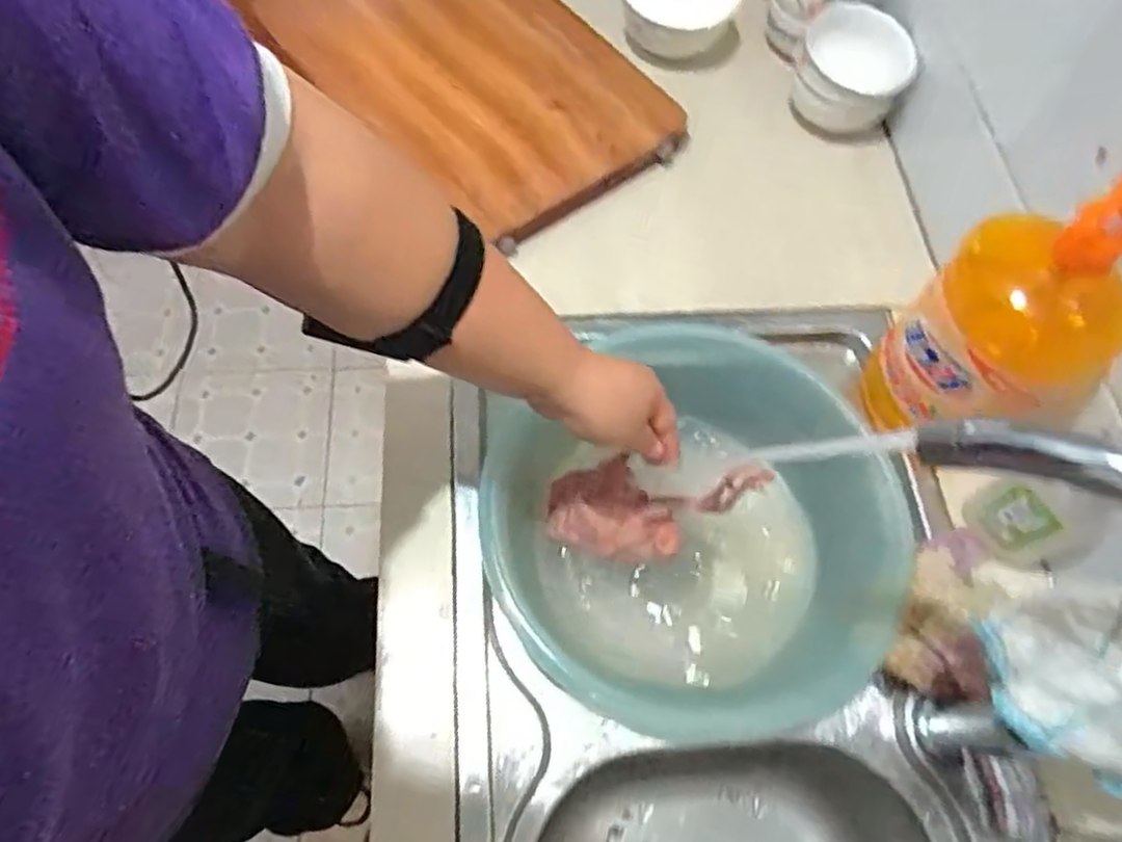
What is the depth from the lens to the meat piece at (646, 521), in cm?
61.9
